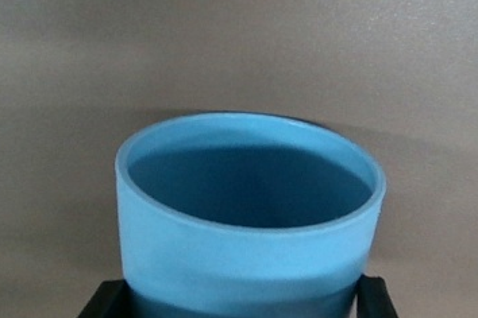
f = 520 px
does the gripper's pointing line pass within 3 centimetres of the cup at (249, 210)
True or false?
true
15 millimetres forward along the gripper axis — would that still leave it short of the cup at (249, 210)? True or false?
true
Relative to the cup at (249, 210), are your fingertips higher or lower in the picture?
lower
